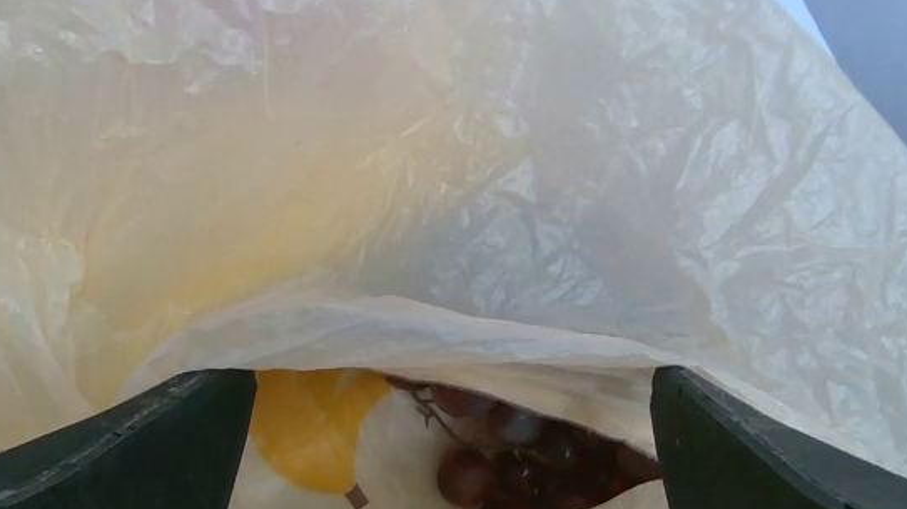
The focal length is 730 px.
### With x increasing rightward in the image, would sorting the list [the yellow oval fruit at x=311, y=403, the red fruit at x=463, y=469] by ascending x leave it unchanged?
yes

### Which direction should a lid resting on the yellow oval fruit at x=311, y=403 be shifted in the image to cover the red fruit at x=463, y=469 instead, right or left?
right

